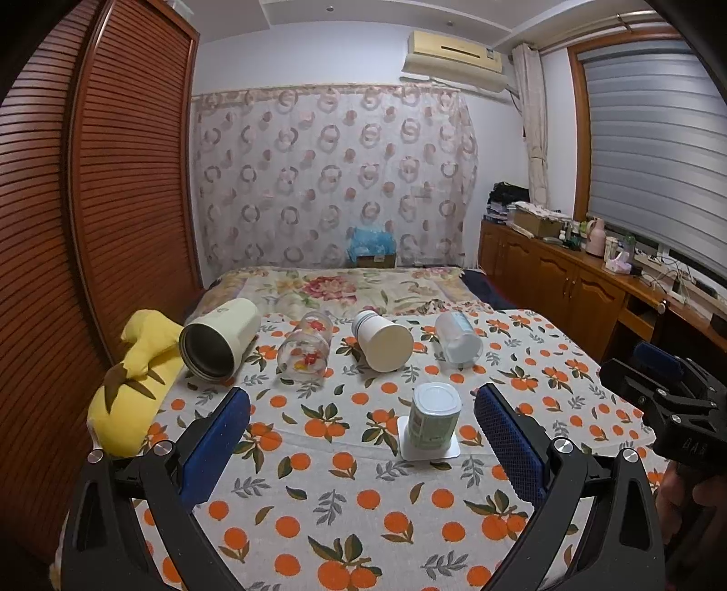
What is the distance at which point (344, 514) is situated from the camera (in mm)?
193

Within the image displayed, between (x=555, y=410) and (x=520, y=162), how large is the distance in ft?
8.458

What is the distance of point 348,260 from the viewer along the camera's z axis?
2.268 m

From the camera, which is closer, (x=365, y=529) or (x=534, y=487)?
(x=534, y=487)

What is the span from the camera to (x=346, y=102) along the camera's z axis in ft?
5.682

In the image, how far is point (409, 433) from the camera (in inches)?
10.87

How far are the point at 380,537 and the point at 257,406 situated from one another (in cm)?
21.0

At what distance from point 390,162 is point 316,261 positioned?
1002 millimetres

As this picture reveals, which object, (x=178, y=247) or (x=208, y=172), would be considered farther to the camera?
(x=208, y=172)

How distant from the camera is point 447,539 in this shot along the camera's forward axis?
16.5 cm

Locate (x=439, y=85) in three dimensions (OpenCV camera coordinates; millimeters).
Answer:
(626, -1844, 1694)

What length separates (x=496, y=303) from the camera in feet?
3.969

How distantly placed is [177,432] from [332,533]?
0.211 metres

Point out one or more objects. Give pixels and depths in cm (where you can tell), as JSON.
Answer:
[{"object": "wooden cabinet", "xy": [564, 289], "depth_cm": 133.6}, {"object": "cream steel tumbler", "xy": [217, 343]}, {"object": "yellow plush", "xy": [131, 382], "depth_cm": 40.3}, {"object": "white square coaster", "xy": [427, 450], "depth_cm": 25.3}, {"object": "white paper cup", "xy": [384, 346], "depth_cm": 36.1}, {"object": "clear plastic cup", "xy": [457, 337]}]

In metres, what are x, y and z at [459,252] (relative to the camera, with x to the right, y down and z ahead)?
(0.839, -0.496, 2.303)

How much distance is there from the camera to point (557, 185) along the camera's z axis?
1675 mm

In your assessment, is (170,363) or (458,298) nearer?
(170,363)

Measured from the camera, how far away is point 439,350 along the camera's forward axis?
422 mm
